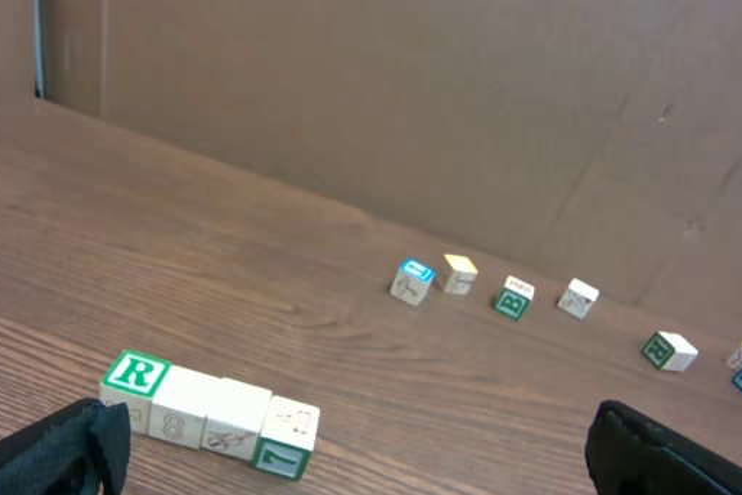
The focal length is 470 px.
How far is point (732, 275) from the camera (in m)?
0.574
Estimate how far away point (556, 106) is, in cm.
53.3
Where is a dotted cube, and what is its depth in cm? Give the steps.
Position in the image: (670, 352)
Edge pixels: (656, 367), (682, 338)
Size in pixels = sqrt((682 - 656)^2 + (367 - 338)^2) = 39 px
True size: about 4.0 cm
Distance = focal length * true size / size in pixels = 470 * 4.0 / 39 = 48.2 cm
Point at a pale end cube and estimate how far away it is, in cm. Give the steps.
Position in the image: (236, 417)
Edge pixels: (224, 453), (246, 384)
Size in pixels = sqrt((246 - 224)^2 + (453 - 384)^2) = 72 px
True size: about 3.9 cm
Distance = focal length * true size / size in pixels = 470 * 3.9 / 72 = 25.5 cm
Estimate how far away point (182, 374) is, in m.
0.272
